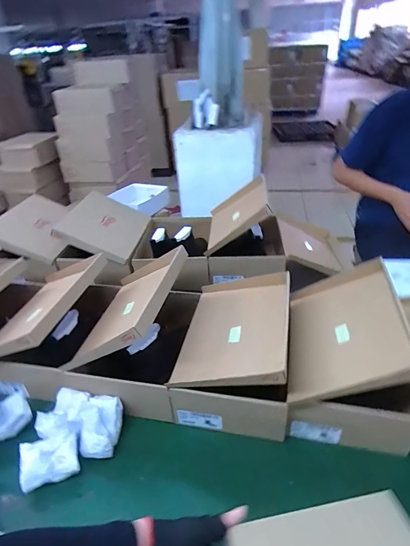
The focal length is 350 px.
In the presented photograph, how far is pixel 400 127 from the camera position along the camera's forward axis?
127.0 centimetres

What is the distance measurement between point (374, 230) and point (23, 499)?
4.752 ft

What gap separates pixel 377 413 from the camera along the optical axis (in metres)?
0.681

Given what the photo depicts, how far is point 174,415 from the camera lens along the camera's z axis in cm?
78.8

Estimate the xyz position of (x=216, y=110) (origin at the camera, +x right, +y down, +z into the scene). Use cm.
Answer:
(6.3, -85.1, 180.5)

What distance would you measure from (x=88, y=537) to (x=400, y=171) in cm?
155.0

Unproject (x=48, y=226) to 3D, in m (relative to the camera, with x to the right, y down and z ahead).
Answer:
(-0.582, -0.174, 1.282)

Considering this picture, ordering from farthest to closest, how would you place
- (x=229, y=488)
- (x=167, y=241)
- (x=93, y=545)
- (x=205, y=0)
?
(x=205, y=0)
(x=167, y=241)
(x=229, y=488)
(x=93, y=545)

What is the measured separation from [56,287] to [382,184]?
1316mm

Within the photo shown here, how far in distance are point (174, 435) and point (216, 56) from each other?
173.1cm

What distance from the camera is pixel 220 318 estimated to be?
865 mm

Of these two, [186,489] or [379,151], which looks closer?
[186,489]

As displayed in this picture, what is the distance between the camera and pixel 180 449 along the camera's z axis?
29.90 inches

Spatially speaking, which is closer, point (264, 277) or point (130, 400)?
point (130, 400)

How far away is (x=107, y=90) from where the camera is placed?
2.249 meters

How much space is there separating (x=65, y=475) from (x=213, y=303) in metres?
0.511

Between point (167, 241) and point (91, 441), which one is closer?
point (91, 441)

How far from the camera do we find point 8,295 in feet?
3.545

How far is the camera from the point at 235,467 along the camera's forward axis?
726 millimetres

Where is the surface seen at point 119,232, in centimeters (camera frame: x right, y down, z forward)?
(-33.9, -16.2, 136.8)

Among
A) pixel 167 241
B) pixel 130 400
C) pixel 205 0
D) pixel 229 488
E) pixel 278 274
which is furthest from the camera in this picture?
pixel 205 0

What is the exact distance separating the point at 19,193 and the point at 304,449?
2.207 m

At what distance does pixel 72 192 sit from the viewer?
2412mm
